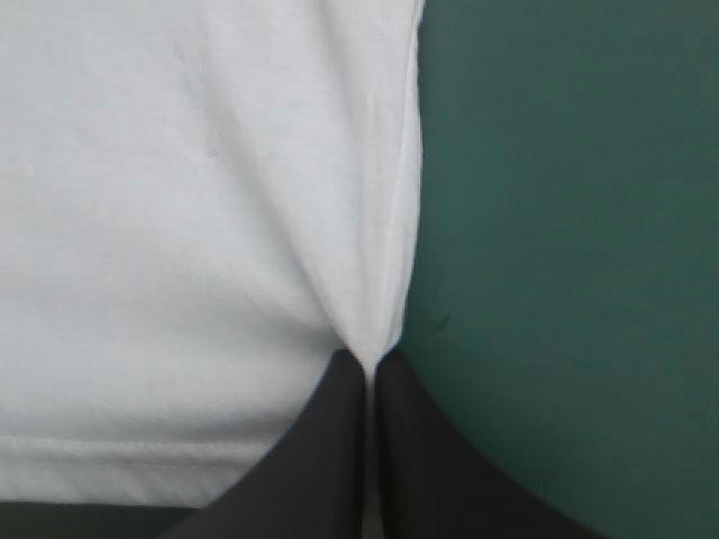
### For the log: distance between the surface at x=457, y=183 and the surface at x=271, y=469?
Roughly 0.161 meters

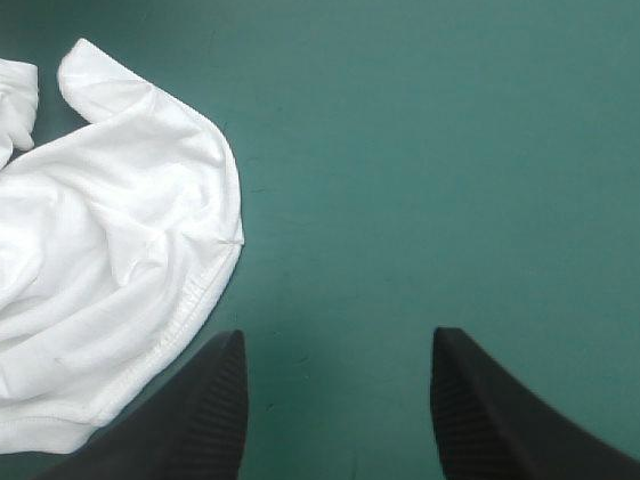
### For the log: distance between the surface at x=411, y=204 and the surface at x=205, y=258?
Roughly 0.133 meters

